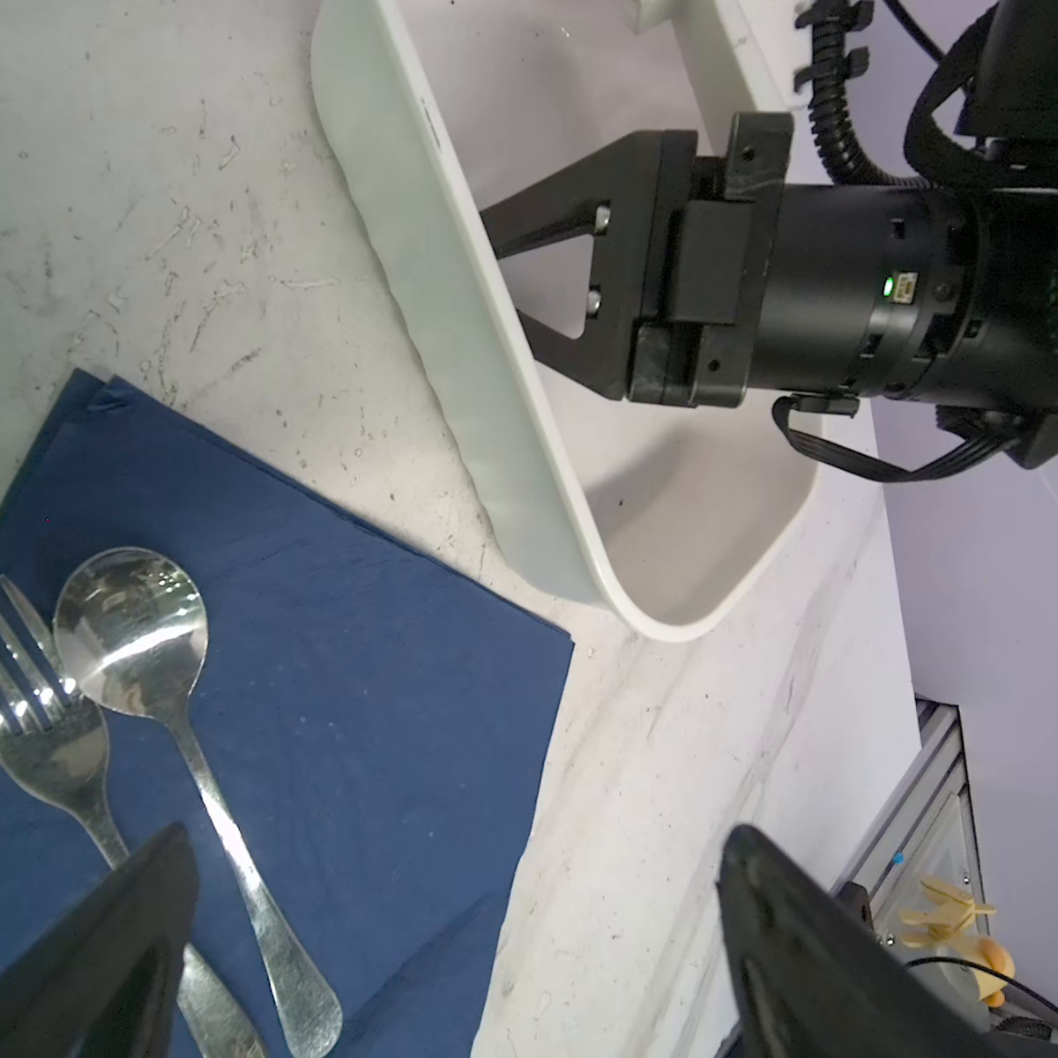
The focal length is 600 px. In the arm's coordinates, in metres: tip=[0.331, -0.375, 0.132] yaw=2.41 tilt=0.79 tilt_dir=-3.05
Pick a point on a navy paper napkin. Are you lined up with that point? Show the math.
Navy paper napkin: at (377, 696)
Going straight down, the gripper lands at: (258, 726)
Gap right in the picture ≈ 0.041 m
Gap up in the picture ≈ 0.004 m
Picture right, in the arm's axes = (cos(yaw), sin(yaw)) = (cos(2.41), sin(2.41)) = (-0.744, 0.668)
Picture up, in the arm's axes = (-sin(yaw), cos(yaw)) = (-0.668, -0.744)
Move = gap right × picture right + gap up × picture up = 0.041 × (-0.744, 0.668) + 0.004 × (-0.668, -0.744) = (-0.033, 0.024) m
Goal = tip + move = (0.331, -0.375) + (-0.033, 0.024) = (0.298, -0.351) m
Distance to move = √((-0.033)² + 0.024²) = 0.041 m
Lined up (within 0.02 m)? 0.041 ≥ 0.02, so no
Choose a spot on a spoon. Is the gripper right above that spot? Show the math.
Spoon: at (130, 626)
Going straight down, the gripper lands at: (258, 726)
Gap right in the picture ≈ -0.037 m
Gap up in the picture ≈ 0.030 m
Picture right, in the arm's axes = (cos(yaw), sin(yaw)) = (cos(2.41), sin(2.41)) = (-0.744, 0.668)
Picture up, in the arm's axes = (-sin(yaw), cos(yaw)) = (-0.668, -0.744)
Move = gap right × picture right + gap up × picture up = -0.037 × (-0.744, 0.668) + 0.030 × (-0.668, -0.744) = (0.007, -0.047) m
Goal = tip + move = (0.331, -0.375) + (0.007, -0.047) = (0.338, -0.422) m
Distance to move = √(0.007² + (-0.047)²) = 0.048 m
Lined up (within 0.02 m)? 0.048 ≥ 0.02, so no
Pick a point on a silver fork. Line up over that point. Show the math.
Silver fork: at (54, 747)
Going straight down, the gripper lands at: (258, 726)
Gap right in the picture ≈ -0.052 m
Gap up in the picture ≈ 0.002 m
Picture right, in the arm's axes = (cos(yaw), sin(yaw)) = (cos(2.41), sin(2.41)) = (-0.744, 0.668)
Picture up, in the arm's axes = (-sin(yaw), cos(yaw)) = (-0.668, -0.744)
Move = gap right × picture right + gap up × picture up = -0.052 × (-0.744, 0.668) + 0.002 × (-0.668, -0.744) = (0.037, -0.036) m
Goal = tip + move = (0.331, -0.375) + (0.037, -0.036) = (0.368, -0.411) m
Distance to move = √(0.037² + (-0.036)²) = 0.052 m
Lined up before moving (within 0.02 m)? 0.052 ≥ 0.02, so no
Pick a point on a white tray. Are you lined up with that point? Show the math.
White tray: at (642, 504)
Going straight down, the gripper lands at: (258, 726)
Gap right in the picture ≈ 0.181 m
Gap up in the picture ≈ 0.074 m
Picture right, in the arm's axes = (cos(yaw), sin(yaw)) = (cos(2.41), sin(2.41)) = (-0.744, 0.668)
Picture up, in the arm's axes = (-sin(yaw), cos(yaw)) = (-0.668, -0.744)
Move = gap right × picture right + gap up × picture up = 0.181 × (-0.744, 0.668) + 0.074 × (-0.668, -0.744) = (-0.184, 0.066) m
Goal = tip + move = (0.331, -0.375) + (-0.184, 0.066) = (0.147, -0.309) m
Distance to move = √((-0.184)² + 0.066²) = 0.195 m
Lined up (within 0.02 m)? 0.195 ≥ 0.02, so no
